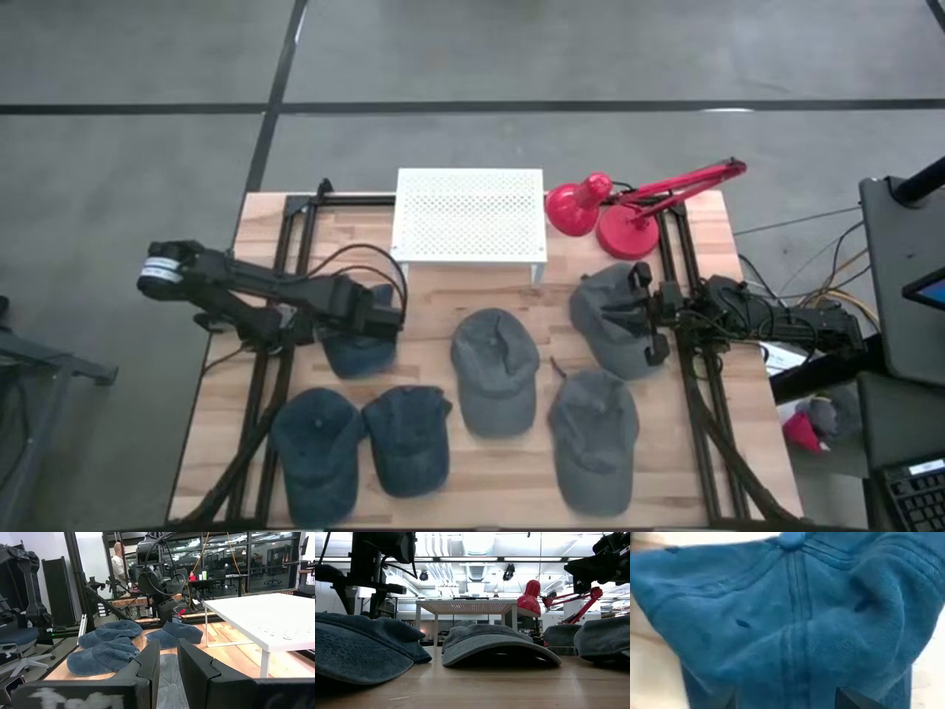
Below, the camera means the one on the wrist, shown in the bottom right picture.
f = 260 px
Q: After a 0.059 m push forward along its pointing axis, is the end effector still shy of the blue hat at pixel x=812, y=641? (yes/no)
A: no
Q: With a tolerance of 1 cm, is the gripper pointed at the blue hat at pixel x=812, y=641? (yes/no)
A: no
